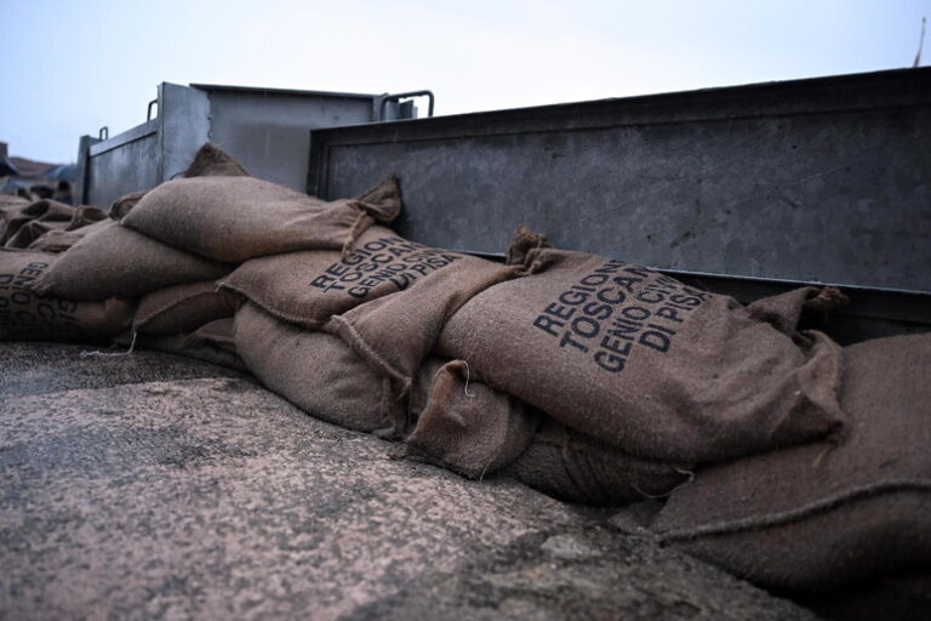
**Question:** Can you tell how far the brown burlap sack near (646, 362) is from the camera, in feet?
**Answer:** About 3.6 feet

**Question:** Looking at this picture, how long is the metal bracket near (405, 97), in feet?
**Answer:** About 0.5 feet

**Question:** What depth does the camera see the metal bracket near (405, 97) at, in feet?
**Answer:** About 6.9 feet

